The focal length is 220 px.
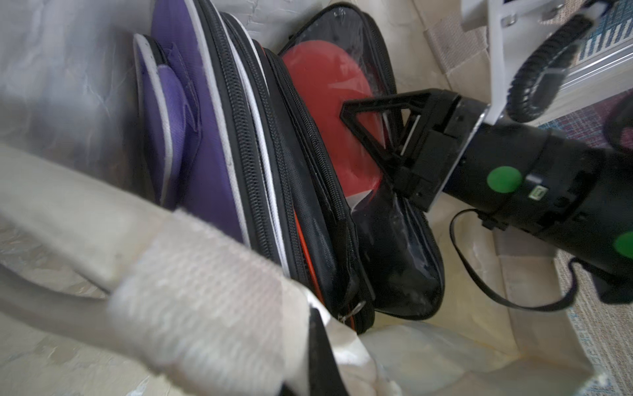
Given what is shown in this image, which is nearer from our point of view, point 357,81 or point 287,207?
point 287,207

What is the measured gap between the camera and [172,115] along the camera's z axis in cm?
11.7

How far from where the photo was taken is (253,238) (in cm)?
10.5

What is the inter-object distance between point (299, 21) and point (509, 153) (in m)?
0.202

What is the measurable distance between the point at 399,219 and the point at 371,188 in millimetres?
34

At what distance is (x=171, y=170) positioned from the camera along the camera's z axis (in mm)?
125

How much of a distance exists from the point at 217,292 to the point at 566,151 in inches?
6.80

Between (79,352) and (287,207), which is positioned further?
(79,352)

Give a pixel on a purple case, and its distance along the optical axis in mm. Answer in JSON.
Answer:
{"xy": [205, 137], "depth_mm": 114}

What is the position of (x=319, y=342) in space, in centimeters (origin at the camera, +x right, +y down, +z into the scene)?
(0.3, 4.2, 6.8)

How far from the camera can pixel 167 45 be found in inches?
5.00

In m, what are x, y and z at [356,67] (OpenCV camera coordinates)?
(0.040, -0.102, 0.190)

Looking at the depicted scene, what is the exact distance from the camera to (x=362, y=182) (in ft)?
0.637

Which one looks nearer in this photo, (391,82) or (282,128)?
(282,128)

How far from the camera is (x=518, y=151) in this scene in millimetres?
123

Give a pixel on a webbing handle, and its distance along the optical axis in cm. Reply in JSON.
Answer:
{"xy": [205, 291], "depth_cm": 5.5}

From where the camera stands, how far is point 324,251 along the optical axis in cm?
14.2

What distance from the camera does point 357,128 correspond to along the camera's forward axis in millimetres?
180

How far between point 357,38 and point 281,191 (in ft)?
0.498
